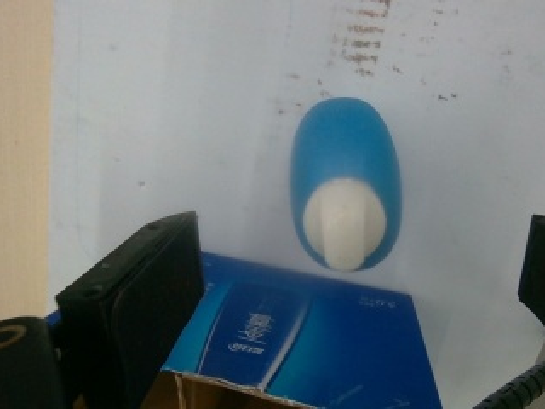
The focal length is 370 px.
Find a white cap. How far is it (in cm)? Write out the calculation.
Pixel: (344, 217)
Edge pixels: (315, 192), (372, 250)
Size in pixels = sqrt((372 - 315)**2 + (250 - 192)**2) = 81 px
Physical size ~ 3.3 cm
Distance from the camera = focal length * physical size / size in pixels = 370 * 3.3 / 81 = 15.1 cm
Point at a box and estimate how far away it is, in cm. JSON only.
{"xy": [297, 339], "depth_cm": 25.4}
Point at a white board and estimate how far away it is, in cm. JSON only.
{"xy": [508, 84], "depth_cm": 30.6}
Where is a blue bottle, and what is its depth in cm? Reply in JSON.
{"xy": [344, 164], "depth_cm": 15.6}
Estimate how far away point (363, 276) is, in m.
0.356
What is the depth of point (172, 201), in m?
0.352
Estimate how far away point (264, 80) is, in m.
0.318
